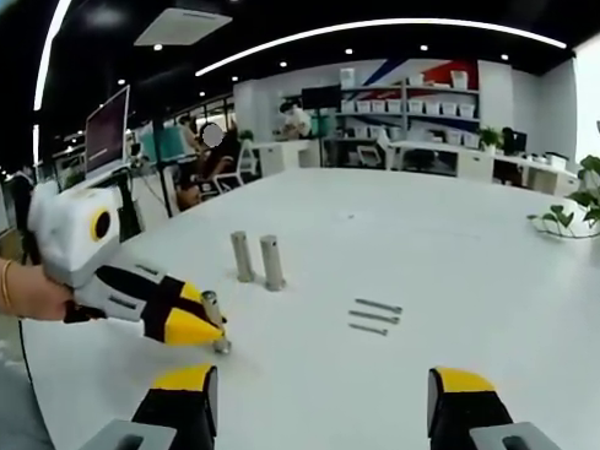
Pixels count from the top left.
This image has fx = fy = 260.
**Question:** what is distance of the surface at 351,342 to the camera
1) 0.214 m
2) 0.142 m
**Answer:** 1) 0.214 m

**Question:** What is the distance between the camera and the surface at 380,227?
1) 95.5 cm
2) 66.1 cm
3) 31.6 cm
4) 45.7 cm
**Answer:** 4) 45.7 cm

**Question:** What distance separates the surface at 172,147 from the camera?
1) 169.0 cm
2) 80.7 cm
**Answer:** 1) 169.0 cm

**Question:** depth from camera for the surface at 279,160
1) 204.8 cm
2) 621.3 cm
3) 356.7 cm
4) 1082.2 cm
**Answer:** 3) 356.7 cm

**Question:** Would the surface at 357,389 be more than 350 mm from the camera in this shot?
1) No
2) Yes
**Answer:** 1) No

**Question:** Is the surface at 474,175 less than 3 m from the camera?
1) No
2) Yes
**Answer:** 2) Yes

